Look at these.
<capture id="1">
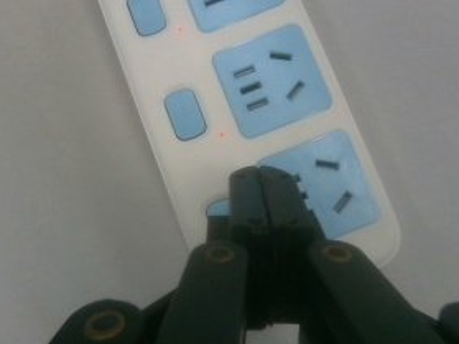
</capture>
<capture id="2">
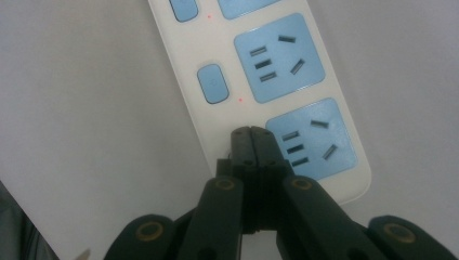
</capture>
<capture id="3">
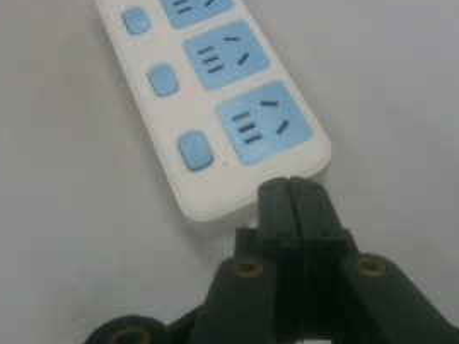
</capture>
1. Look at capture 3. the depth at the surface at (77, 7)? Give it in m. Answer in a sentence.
The camera is separated from the surface at (77, 7) by 0.243m.
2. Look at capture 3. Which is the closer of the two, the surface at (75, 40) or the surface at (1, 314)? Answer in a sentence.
Between the surface at (75, 40) and the surface at (1, 314), the lens is nearest to the surface at (1, 314).
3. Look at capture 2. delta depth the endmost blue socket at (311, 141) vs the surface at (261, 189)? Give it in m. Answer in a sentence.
The endmost blue socket at (311, 141) sits deeper in the scene than the surface at (261, 189), by 0.031m.
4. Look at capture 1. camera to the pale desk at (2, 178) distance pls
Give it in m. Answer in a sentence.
Measured from the camera, the pale desk at (2, 178) is 0.156m away.
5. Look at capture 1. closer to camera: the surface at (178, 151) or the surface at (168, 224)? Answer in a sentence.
Of the surface at (178, 151) and the surface at (168, 224), nearest the camera position is the surface at (178, 151).
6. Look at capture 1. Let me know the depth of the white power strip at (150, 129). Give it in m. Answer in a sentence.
Relative to the camera, the white power strip at (150, 129) sits at a depth of 0.128m.
